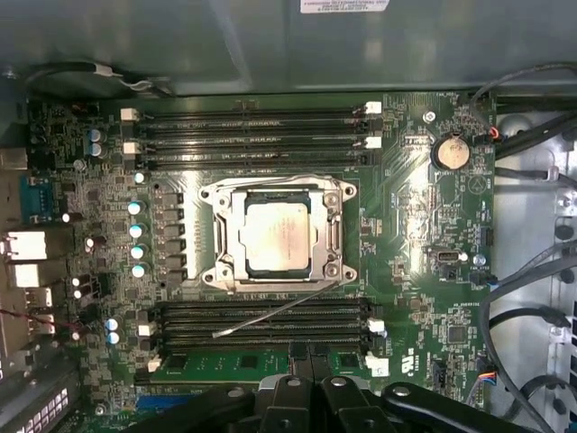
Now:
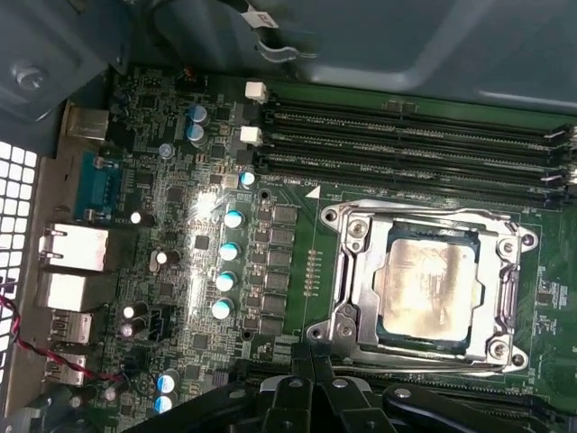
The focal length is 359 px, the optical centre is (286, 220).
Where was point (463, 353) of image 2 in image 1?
[308, 276]
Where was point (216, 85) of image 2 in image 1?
[107, 108]
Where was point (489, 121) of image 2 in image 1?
[312, 106]
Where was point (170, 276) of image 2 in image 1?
[102, 253]
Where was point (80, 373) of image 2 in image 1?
[53, 326]
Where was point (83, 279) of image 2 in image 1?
[35, 266]
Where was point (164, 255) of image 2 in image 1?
[91, 240]
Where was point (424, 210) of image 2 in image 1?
[269, 181]
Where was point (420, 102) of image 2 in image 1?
[259, 99]
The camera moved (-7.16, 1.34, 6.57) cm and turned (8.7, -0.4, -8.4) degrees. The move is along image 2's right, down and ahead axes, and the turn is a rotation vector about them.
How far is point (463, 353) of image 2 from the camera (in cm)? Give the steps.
In image 1: (308, 276)
Lens distortion: small
With the camera's turn undone = (308, 276) rotated by (-8.7, 0.4, 8.4) degrees = (299, 336)
Disparity in x = 299 − 463 = -164 px
Pixels from centre = 299 − 286 = 13 px
Depth = (focal length × move right − pixels from centre × move ahead) / disparity = (359 × (-7.16) − 13 × 6.57) / (-164) = (-2570.44 − 85.41) / (-164) = -2655.85 / (-164) = 16.2 cm
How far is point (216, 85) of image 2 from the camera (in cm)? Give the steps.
In image 1: (107, 108)
Lens distortion: small
With the camera's turn undone = (107, 108) rotated by (-8.7, 0.4, 8.4) degrees = (131, 142)
Disparity in x = 131 − 216 = -85 px
Pixels from centre = 131 − 286 = -155 px
Depth = (focal length × move right − pixels from centre × move ahead) / disparity = (359 × (-7.16) − (-155) × 6.57) / (-85) = (-2570.44 − (-1018.35)) / (-85) = -1552.09 / (-85) = 18.3 cm
